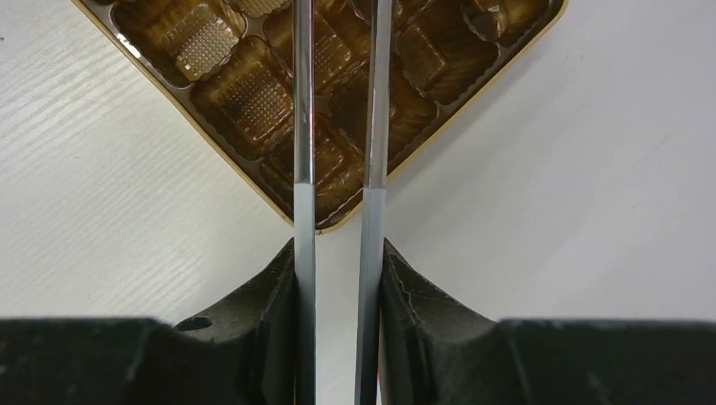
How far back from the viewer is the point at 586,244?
0.291 m

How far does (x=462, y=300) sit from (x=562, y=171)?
0.108 meters

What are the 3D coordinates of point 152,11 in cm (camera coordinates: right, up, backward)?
(-9.6, 8.9, -18.7)

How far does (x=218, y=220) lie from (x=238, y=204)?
0.015 meters

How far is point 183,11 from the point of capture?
20.6cm

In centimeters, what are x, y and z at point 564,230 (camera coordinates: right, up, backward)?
(14.0, -1.9, -28.6)

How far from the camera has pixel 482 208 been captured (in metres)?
0.270

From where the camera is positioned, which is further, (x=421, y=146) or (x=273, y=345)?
(x=421, y=146)

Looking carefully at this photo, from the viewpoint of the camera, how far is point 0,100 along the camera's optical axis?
202 millimetres

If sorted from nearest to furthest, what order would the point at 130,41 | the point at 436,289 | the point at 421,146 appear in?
1. the point at 436,289
2. the point at 130,41
3. the point at 421,146

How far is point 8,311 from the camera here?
8.51 inches

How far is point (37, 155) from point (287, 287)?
0.195m

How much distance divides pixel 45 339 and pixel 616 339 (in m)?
0.046

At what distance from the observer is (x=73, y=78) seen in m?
0.209

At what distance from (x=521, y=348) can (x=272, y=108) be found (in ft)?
0.689

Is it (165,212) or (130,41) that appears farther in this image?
(165,212)

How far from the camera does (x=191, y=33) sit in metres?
0.211

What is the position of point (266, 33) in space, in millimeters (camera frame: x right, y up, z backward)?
(-40, 74, -179)

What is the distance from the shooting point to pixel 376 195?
0.108 m

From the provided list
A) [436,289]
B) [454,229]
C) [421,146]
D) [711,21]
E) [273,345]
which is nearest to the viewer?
[273,345]

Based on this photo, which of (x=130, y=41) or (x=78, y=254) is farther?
(x=78, y=254)

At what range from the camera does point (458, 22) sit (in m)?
0.206

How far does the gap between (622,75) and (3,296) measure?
0.397 metres
